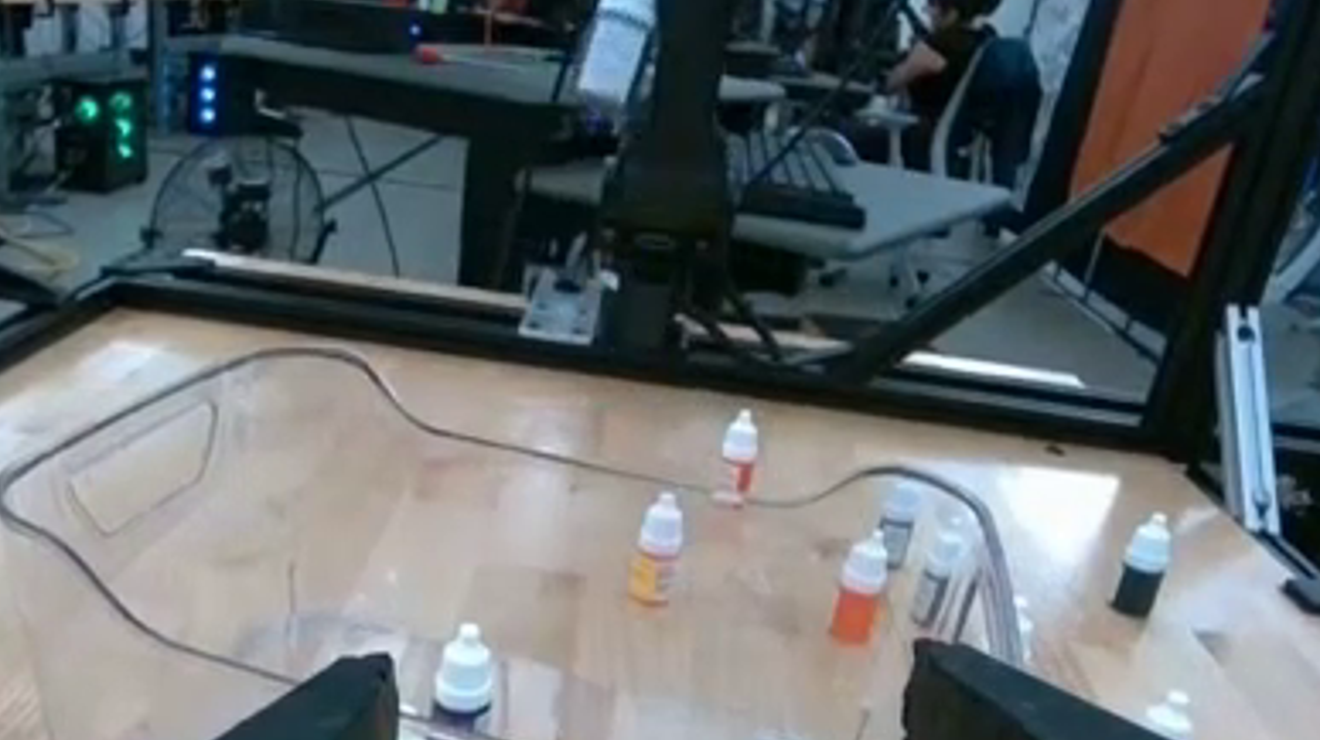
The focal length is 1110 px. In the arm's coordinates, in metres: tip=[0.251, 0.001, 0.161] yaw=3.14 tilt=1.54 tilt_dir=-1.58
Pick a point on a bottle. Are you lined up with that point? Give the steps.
Bottle: pixel (656, 557)
Going straight down, the gripper lands: below the image
Error right in the image ≈ 0.062 m
Error up in the image ≈ 0.362 m
Image right, in the arm's axes = (cos(yaw), sin(yaw)) = (cos(3.14), sin(3.14)) = (-1.000, 0.002)
Image up, in the arm's axes = (-sin(yaw), cos(yaw)) = (-0.002, -1.000)
Move = error right * image right + error up * image up = 0.062 * (-1.000, 0.002) + 0.362 * (-0.002, -1.000) = (-0.063, -0.362) m
Goal = tip + move = (0.251, 0.001) + (-0.063, -0.362) = (0.188, -0.361) m
Distance to move = sqrt((-0.063)^2 + (-0.362)^2) = 0.367 m
Lined up (within 0.02 m)? 0.367 >= 0.02, so no
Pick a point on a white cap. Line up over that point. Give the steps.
White cap: pixel (468, 659)
Going straight down, the gripper lands: below the image
Error right in the image ≈ -0.017 m
Error up in the image ≈ 0.210 m
Image right, in the arm's axes = (cos(yaw), sin(yaw)) = (cos(3.14), sin(3.14)) = (-1.000, 0.002)
Image up, in the arm's axes = (-sin(yaw), cos(yaw)) = (-0.002, -1.000)
Move = error right * image right + error up * image up = -0.017 * (-1.000, 0.002) + 0.210 * (-0.002, -1.000) = (0.017, -0.210) m
Goal = tip + move = (0.251, 0.001) + (0.017, -0.210) = (0.268, -0.209) m
Distance to move = sqrt(0.017^2 + (-0.210)^2) = 0.211 m
Lined up already (within 0.02 m)? 0.211 >= 0.02, so no
